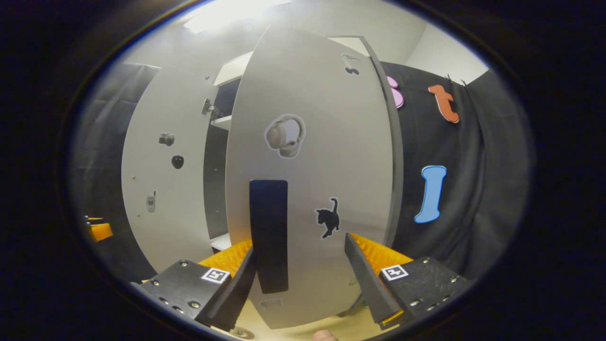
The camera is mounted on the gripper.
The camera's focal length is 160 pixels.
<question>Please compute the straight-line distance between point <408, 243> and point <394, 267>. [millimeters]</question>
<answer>749 mm.</answer>
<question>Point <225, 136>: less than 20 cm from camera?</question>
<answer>No.</answer>
